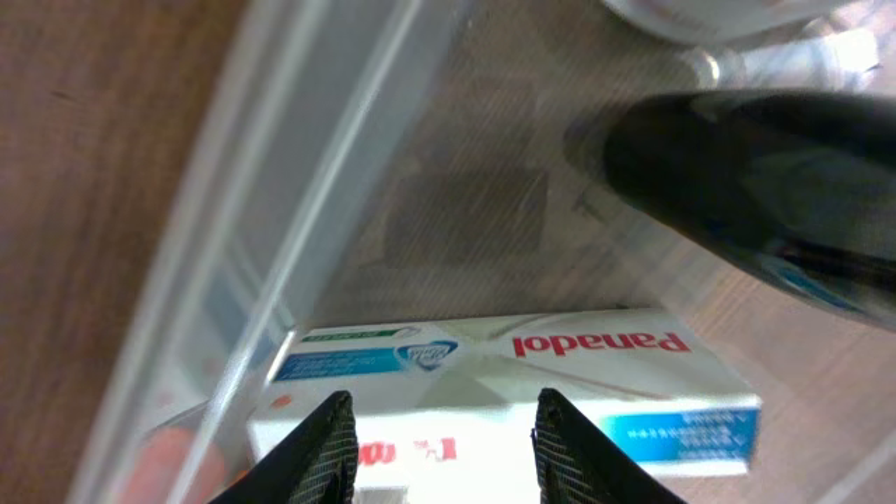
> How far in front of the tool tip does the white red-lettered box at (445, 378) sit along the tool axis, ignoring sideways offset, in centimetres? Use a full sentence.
The forward distance from the fingertips along the approach axis to the white red-lettered box at (445, 378) is 1.9 centimetres.
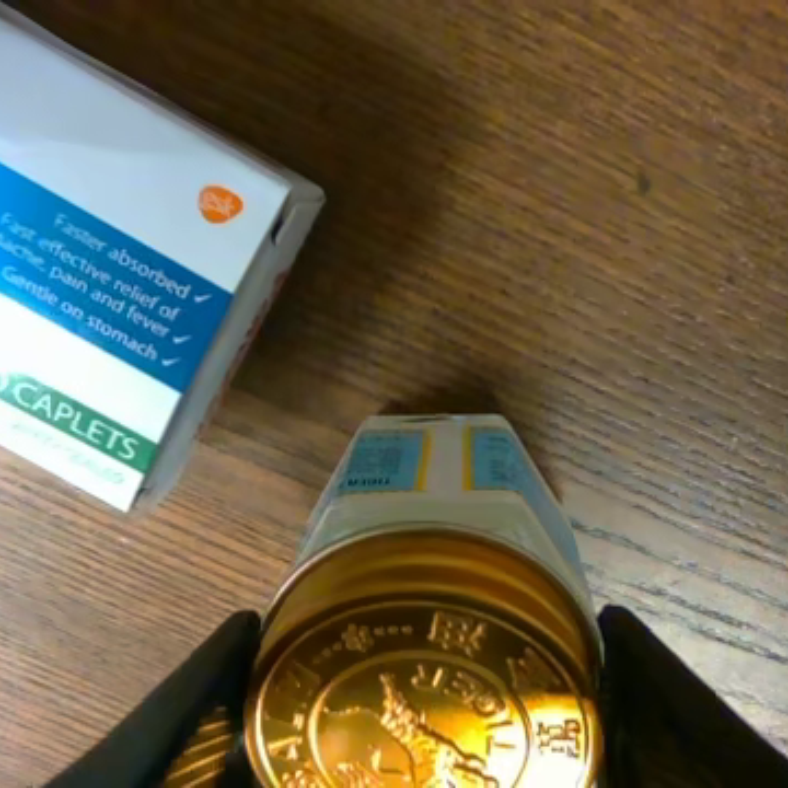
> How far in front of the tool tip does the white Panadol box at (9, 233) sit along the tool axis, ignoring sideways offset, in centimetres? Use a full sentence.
The forward distance from the fingertips along the approach axis to the white Panadol box at (9, 233) is 1.2 centimetres.
